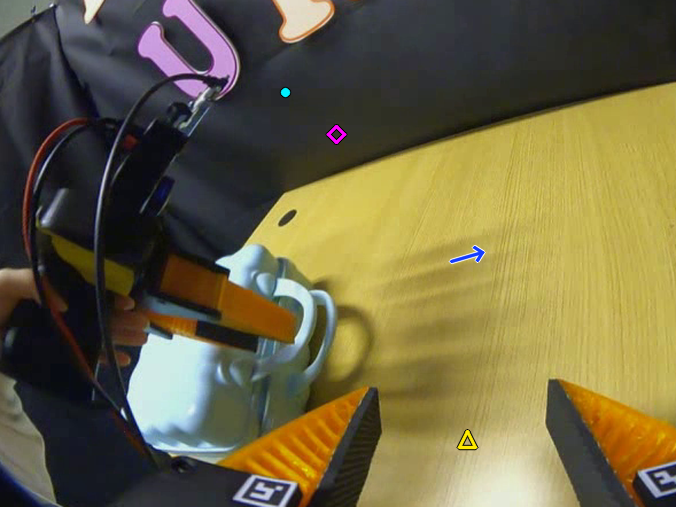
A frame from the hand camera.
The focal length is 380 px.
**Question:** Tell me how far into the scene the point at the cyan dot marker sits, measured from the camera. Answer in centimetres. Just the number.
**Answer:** 71.2

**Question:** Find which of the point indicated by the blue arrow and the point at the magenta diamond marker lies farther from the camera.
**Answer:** point at the magenta diamond marker

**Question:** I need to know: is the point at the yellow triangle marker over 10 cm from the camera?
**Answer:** Yep.

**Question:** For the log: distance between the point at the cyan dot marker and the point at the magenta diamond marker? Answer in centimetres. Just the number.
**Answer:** 15.7

